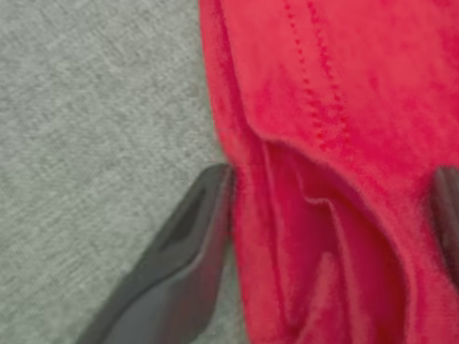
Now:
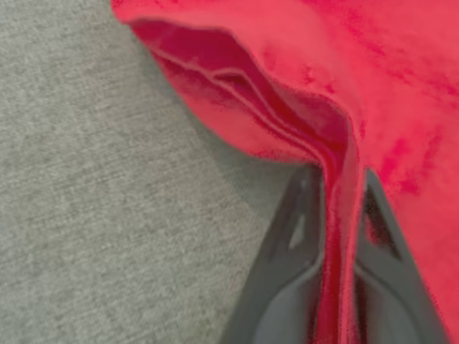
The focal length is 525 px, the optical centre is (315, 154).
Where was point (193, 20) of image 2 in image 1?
moved
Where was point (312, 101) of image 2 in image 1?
moved
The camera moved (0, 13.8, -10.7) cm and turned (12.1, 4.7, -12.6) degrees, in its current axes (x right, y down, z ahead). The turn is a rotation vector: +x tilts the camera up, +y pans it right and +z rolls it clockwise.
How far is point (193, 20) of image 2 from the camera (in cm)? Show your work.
Same point in image 1: it moved, so can't triangulate
Depth by eye ≈ 12.7 cm
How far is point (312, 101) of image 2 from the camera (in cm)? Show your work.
Same point in image 1: it moved, so can't triangulate
Depth by eye ≈ 11.5 cm
